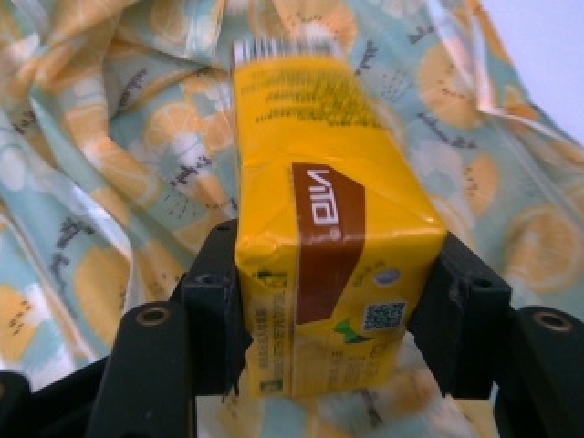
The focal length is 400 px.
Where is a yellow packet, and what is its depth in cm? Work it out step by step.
Position in the image: (344, 232)
Edge pixels: (239, 218), (436, 216)
Size in pixels = √((436 − 239)² + (218 − 216)²) = 197 px
Real size ≈ 4.0 cm
Depth = focal length × real size / size in pixels = 400 × 4.0 / 197 = 8.1 cm
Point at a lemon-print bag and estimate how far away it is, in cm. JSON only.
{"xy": [70, 148], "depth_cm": 13.7}
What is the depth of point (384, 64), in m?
0.195
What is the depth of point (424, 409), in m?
0.141
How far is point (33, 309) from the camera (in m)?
0.164
